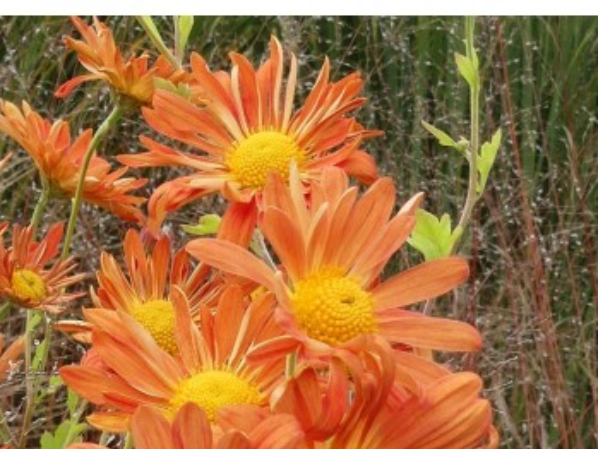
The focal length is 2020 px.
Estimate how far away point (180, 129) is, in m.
0.44
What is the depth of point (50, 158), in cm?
53.2
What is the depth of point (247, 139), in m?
0.45
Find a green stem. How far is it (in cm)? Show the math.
Position in the image: (472, 141)
Opposite edges: (454, 252), (473, 19)
Size in the image = √((473 − 454)² + (252 − 19)²) = 234 px
Actual size ≈ 5.2 cm
Depth = focal length × actual size ÷ size in the image = 2020 × 5.2 ÷ 234 = 44.9 cm
